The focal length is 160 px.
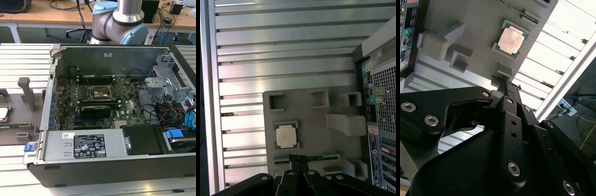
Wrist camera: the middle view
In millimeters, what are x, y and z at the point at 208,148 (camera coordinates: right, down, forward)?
(-205, 116, 352)

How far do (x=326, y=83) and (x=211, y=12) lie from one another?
0.321 metres

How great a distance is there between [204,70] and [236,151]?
20.3 cm

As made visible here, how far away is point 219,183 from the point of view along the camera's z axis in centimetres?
35.2

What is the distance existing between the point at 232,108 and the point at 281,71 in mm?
142

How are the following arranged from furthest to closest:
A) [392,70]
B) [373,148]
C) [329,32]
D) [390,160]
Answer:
[329,32], [373,148], [390,160], [392,70]

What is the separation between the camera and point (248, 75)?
371 millimetres

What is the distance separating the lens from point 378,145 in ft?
1.150

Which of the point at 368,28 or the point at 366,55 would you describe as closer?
the point at 366,55

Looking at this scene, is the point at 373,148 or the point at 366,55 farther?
the point at 373,148

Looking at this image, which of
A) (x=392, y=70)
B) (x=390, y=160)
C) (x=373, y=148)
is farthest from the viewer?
(x=373, y=148)

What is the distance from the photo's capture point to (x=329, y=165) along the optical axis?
0.369 meters

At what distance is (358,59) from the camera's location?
355 millimetres

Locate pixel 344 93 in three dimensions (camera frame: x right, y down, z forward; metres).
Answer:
(0.106, -0.011, 0.381)

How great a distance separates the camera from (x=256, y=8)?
15.01 inches

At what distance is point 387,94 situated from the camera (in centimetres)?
29.4

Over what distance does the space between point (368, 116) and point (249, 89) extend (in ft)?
0.899

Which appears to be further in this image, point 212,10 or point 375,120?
point 212,10

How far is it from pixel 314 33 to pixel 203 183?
1289mm

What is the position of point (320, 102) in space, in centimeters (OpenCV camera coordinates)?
(5.1, 1.1, 37.4)

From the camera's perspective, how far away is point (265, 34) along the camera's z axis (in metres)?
0.380

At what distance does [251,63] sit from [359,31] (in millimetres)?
270

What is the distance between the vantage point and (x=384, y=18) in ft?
1.323
